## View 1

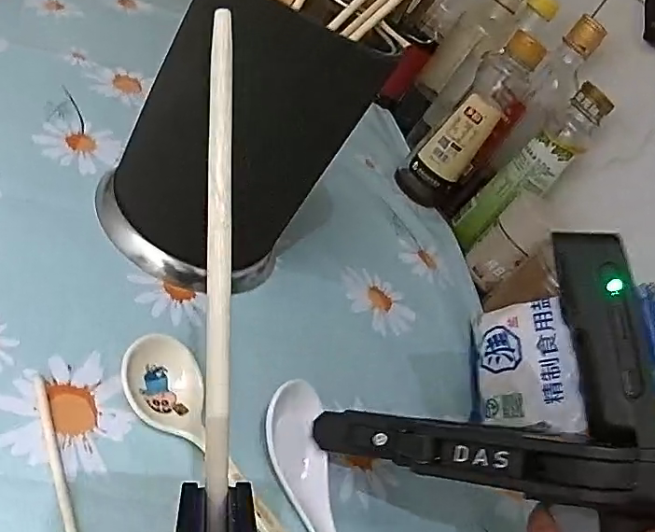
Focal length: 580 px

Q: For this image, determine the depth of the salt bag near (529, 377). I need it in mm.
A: 397
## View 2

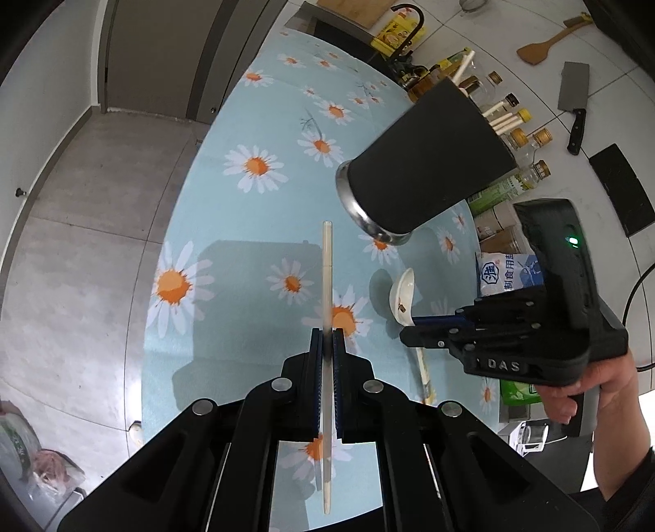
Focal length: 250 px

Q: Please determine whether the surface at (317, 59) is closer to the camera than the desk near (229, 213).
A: Nope.
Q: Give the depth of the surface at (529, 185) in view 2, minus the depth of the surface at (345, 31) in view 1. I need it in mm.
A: 47
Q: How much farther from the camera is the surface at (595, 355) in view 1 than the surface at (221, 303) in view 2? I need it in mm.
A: 35
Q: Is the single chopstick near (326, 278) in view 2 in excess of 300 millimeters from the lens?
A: Nope.
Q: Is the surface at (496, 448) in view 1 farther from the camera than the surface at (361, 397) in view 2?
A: Yep.
